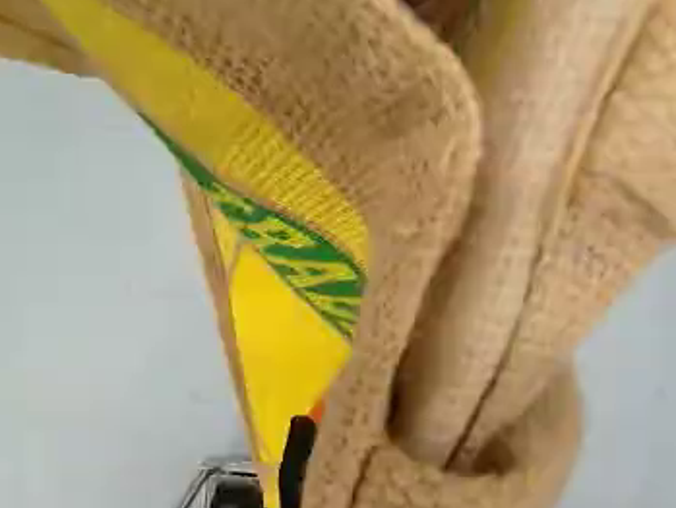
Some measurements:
So how far away from us is point (6, 353) in this picture (m)? Round it. Just the number.

1.11

What's the depth of point (640, 361) in this frame (m)? Round it. Just the number.

1.08

Work out how far point (99, 169) is from the camera's viewpoint. [m] Round it. Just the number.

1.11

What's the depth of point (26, 373) in this frame (m)? Round it. Just the number.

1.11

Is point (59, 439) at less than 0.45 metres from the camera?

no

